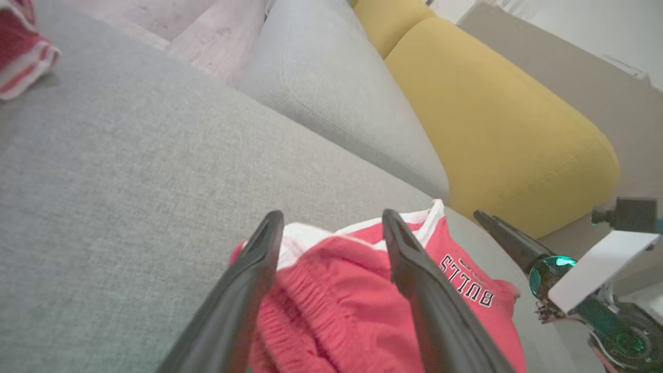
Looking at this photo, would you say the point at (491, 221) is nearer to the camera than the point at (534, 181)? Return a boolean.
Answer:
True
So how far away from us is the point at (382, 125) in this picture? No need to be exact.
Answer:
57 centimetres
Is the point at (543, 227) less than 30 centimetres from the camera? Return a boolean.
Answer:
False
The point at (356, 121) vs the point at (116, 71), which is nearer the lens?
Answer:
The point at (116, 71)
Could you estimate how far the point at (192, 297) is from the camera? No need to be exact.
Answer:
12 centimetres
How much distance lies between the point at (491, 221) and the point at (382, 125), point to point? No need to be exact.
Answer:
33 centimetres
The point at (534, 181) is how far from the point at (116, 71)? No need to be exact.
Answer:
77 centimetres
